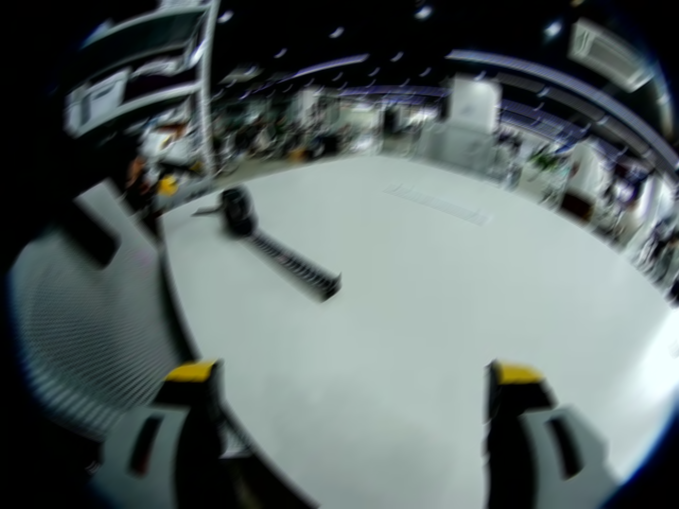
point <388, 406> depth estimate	16.4 centimetres
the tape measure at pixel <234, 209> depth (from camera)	37.1 centimetres
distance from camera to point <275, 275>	30.9 centimetres
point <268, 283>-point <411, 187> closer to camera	point <268, 283>
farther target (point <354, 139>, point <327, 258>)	point <354, 139>
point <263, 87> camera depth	478.4 centimetres
